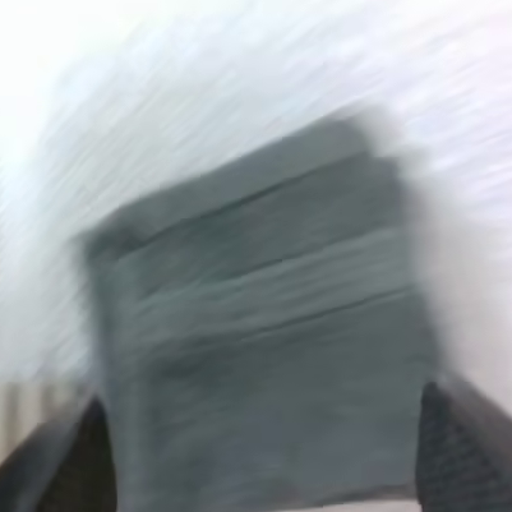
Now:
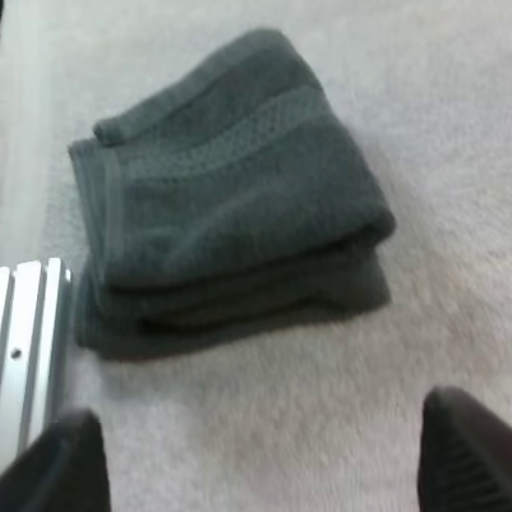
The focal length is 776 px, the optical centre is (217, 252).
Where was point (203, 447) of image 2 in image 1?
out of view
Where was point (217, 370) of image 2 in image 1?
out of view
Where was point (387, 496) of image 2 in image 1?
out of view
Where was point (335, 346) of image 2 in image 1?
out of view
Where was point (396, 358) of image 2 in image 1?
out of view
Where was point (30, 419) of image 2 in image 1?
out of view
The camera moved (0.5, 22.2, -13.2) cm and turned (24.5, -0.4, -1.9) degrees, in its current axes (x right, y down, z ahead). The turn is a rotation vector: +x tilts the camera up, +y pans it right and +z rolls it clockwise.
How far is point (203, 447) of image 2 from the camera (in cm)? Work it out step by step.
In image 1: out of view, so can't triangulate
Depth: about 37.6 cm
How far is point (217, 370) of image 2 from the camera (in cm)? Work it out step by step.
In image 1: out of view, so can't triangulate
Depth: about 40.1 cm
